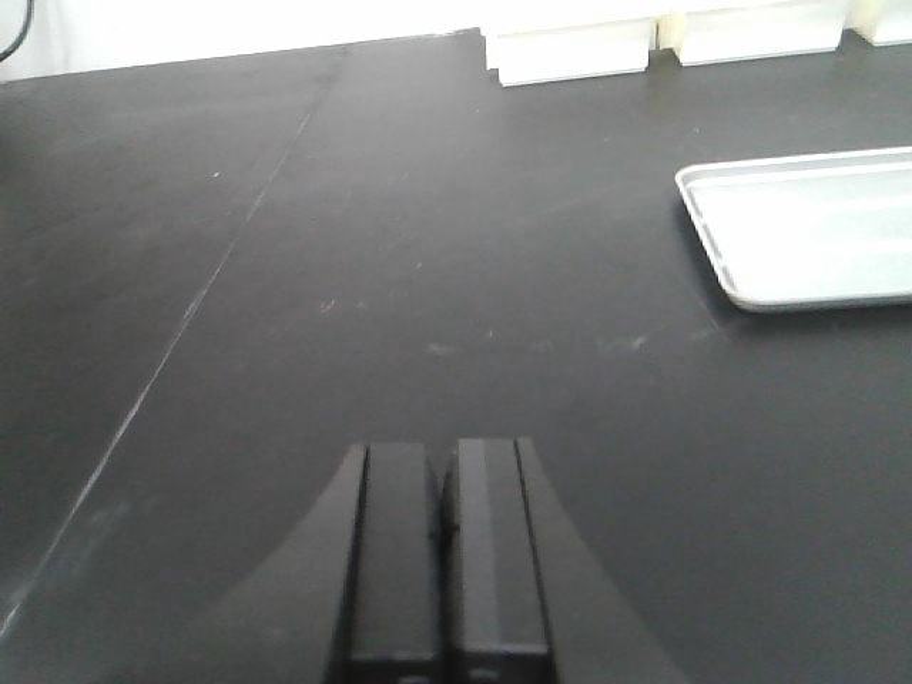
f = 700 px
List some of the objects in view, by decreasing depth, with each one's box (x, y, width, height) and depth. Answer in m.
1. white plastic bin: [482, 0, 179, 86]; 0.595 m
2. white plastic bin: [658, 0, 191, 66]; 0.583 m
3. silver metal tray: [675, 147, 237, 164]; 0.378 m

